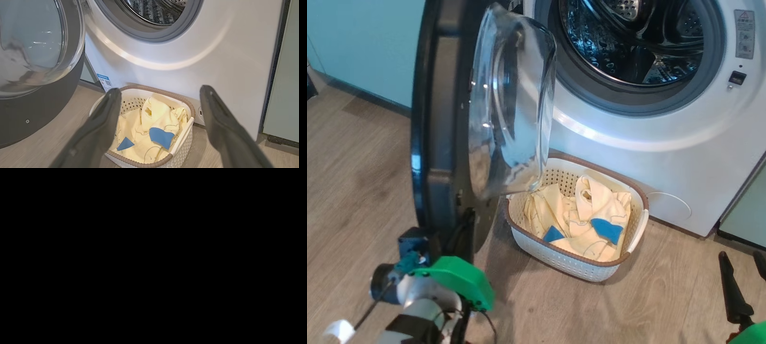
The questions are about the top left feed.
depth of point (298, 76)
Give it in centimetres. 33.8 cm.
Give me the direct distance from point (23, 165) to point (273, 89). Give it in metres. 0.822 m.
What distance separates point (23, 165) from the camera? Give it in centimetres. 71.5 cm.
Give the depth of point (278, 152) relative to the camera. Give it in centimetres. 52.4 cm.
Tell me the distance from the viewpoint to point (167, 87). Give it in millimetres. 578 mm.
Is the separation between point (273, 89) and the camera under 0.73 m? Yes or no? Yes.
